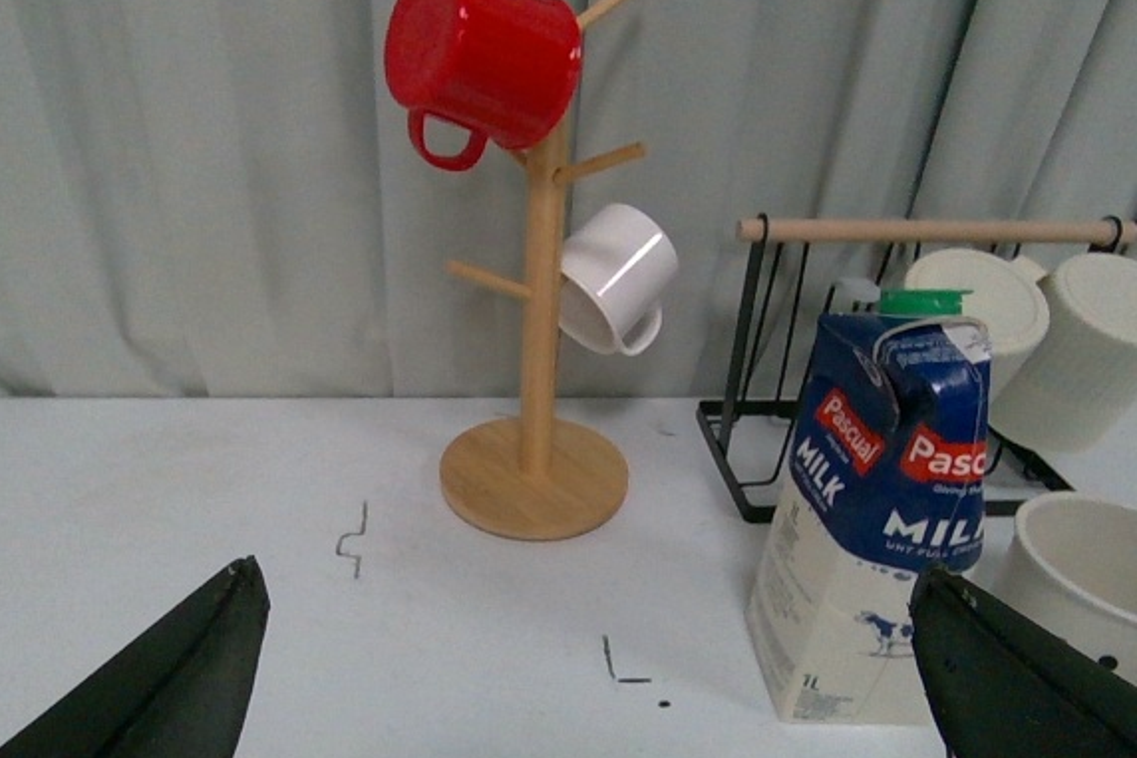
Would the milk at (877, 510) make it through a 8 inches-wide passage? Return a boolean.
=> True
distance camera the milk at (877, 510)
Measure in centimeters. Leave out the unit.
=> 30.4
